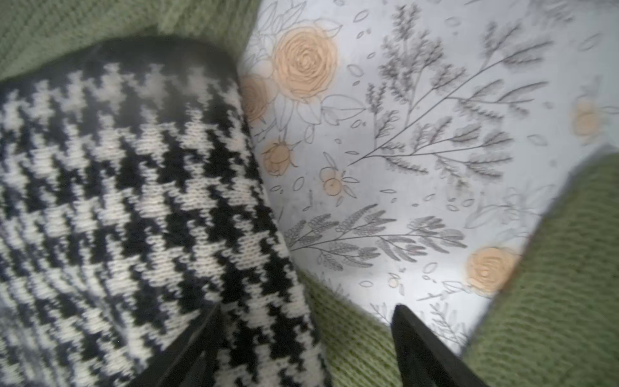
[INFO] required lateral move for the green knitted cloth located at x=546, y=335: right
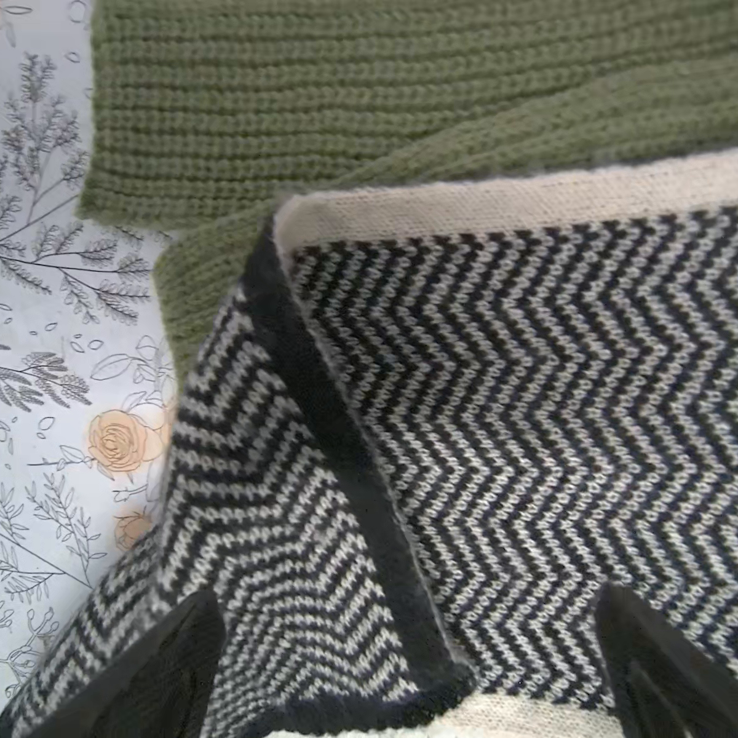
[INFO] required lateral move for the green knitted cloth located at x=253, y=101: left
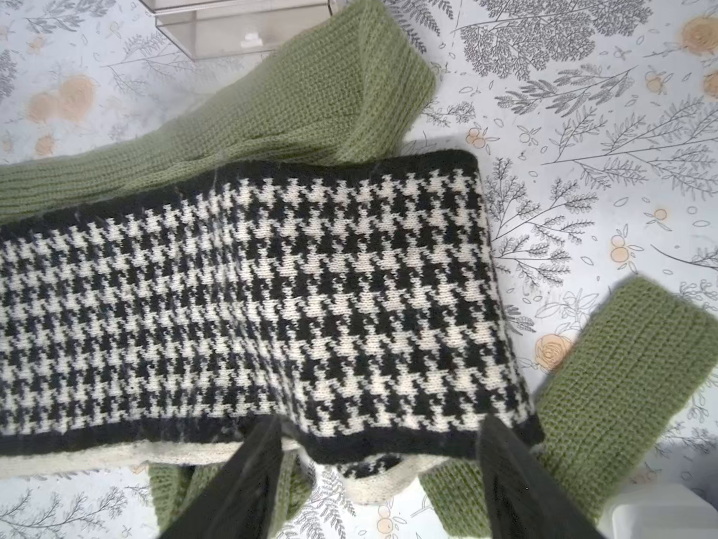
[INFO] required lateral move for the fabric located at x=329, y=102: left
